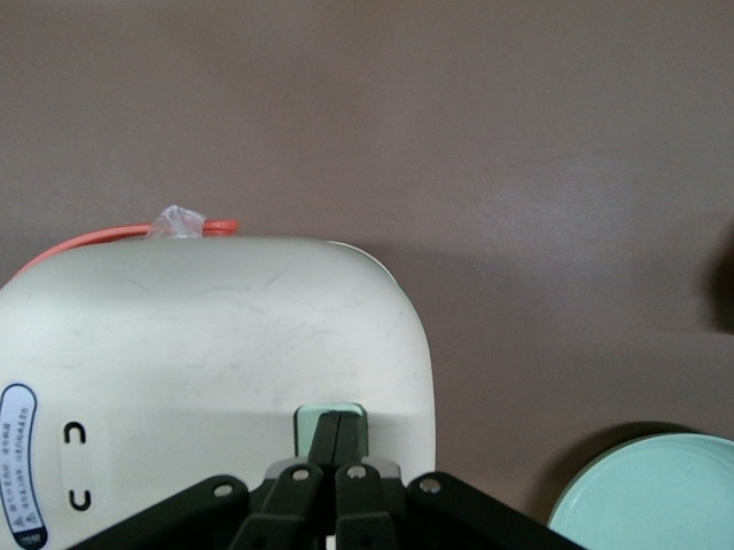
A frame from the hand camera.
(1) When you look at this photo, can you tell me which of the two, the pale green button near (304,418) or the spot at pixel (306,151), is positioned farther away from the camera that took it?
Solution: spot at pixel (306,151)
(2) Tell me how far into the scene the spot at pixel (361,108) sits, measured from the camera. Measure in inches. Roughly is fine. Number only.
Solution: 13
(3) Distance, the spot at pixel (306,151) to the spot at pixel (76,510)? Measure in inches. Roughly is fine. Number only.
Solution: 10
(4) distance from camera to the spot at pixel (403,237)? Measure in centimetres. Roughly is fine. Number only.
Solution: 34
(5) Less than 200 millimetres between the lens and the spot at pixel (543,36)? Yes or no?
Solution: no
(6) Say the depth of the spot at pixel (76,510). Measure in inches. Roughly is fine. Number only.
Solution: 6
